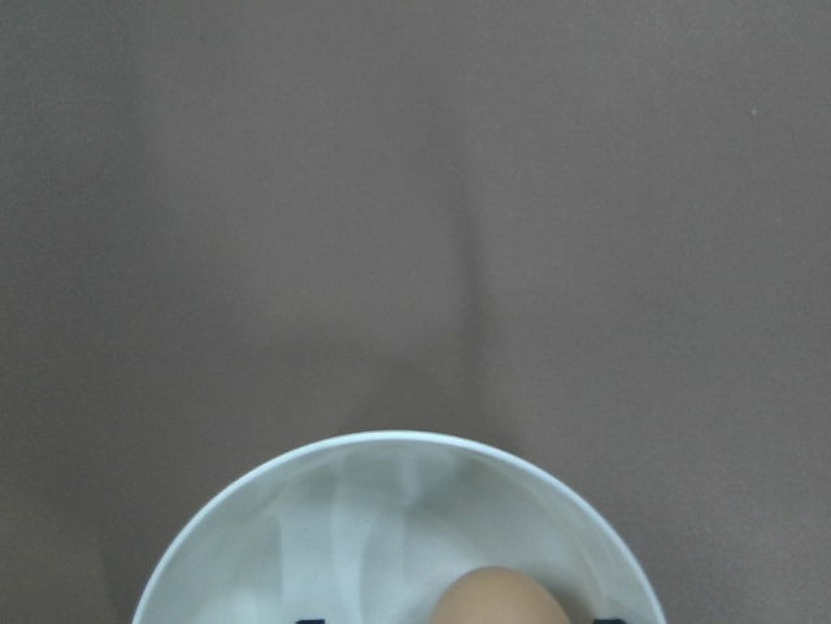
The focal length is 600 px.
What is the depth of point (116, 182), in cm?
17.6
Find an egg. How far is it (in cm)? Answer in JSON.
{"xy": [491, 594], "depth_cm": 14.7}
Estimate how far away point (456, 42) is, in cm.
17.5
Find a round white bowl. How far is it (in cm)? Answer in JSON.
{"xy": [351, 529], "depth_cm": 17.1}
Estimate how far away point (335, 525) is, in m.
0.171
